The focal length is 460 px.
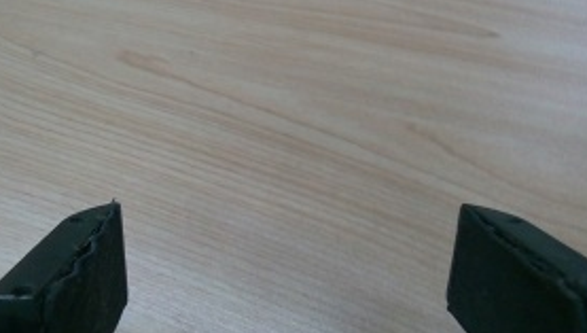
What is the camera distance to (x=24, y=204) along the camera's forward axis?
147mm

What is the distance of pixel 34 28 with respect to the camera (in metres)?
0.194

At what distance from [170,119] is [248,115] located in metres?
0.029

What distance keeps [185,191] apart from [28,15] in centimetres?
12.0

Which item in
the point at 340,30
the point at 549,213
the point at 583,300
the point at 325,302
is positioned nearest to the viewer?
the point at 583,300

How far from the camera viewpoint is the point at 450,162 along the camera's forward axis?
16.4cm

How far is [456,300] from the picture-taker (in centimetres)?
9.8

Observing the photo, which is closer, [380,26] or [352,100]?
[352,100]

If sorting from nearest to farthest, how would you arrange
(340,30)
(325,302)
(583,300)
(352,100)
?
(583,300) → (325,302) → (352,100) → (340,30)

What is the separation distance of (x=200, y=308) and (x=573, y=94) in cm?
15.6

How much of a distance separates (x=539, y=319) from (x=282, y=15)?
161 mm

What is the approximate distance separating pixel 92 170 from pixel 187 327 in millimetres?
67

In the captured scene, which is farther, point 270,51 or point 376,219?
point 270,51

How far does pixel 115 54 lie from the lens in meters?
0.187

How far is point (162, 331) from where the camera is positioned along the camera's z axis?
0.127 metres

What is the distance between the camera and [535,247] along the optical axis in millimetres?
80

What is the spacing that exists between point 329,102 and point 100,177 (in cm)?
8.7

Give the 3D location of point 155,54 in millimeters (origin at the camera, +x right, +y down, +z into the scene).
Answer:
(-57, -46, 188)

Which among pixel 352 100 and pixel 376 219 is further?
pixel 352 100

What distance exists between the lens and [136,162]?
0.521 ft

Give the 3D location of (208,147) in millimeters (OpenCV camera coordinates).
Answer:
(-31, -7, 164)

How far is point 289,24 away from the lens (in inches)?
7.85

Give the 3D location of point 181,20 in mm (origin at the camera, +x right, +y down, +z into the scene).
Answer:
(-49, -63, 199)
